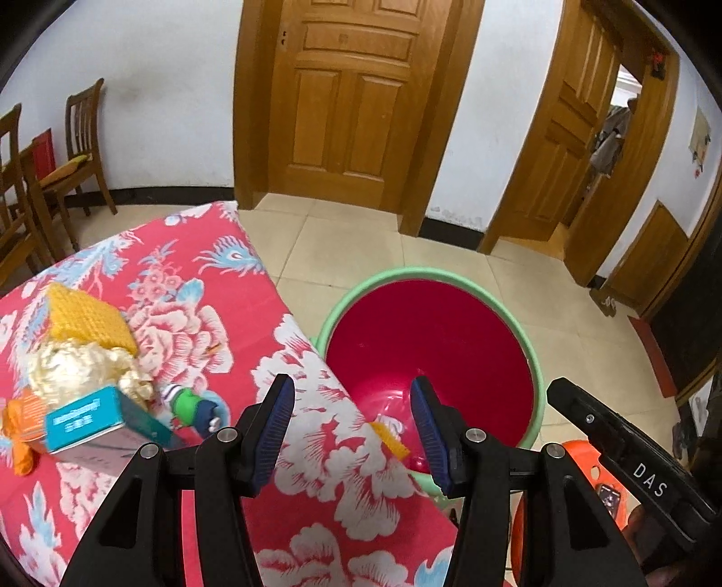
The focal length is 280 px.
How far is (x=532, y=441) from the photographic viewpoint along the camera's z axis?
0.633 ft

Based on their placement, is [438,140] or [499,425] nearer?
[499,425]

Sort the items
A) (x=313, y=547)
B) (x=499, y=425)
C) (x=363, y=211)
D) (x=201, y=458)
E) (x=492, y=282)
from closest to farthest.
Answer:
(x=201, y=458)
(x=313, y=547)
(x=499, y=425)
(x=492, y=282)
(x=363, y=211)

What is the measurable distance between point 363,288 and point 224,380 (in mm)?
175

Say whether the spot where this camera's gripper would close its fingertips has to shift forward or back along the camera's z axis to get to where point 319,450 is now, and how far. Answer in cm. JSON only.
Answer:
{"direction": "forward", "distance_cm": 3.3}

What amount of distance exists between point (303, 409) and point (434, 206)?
129.8cm

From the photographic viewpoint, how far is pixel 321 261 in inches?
45.47

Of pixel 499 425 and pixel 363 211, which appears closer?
pixel 499 425

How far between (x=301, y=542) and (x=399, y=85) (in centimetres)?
151.1

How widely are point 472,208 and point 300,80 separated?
1.079 m

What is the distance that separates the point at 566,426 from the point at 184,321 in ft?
3.979

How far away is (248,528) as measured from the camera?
119 mm

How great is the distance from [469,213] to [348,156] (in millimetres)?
694

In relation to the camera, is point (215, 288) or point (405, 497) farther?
point (215, 288)

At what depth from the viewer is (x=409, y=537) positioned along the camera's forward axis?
12.9cm

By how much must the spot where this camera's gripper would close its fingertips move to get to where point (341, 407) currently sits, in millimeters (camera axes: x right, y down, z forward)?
(-9, 34, 55)

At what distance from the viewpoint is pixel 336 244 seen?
1.248m

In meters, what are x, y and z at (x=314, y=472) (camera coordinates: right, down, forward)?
(-0.025, 0.103, 0.153)

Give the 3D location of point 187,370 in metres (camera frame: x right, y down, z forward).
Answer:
(-0.127, 0.047, 0.182)

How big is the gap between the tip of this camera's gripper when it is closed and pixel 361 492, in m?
0.082

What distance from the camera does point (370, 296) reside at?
1.034 ft

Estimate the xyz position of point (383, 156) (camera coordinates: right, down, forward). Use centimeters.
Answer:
(14.9, -79.4, 129.7)

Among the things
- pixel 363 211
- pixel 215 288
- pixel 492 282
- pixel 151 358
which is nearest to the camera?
pixel 151 358

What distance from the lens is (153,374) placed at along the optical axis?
6.73 inches

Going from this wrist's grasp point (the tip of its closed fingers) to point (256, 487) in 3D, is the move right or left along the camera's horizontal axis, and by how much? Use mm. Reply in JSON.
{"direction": "left", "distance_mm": 28}

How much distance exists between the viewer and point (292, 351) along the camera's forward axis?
211 mm

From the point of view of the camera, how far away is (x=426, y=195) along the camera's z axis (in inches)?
47.98
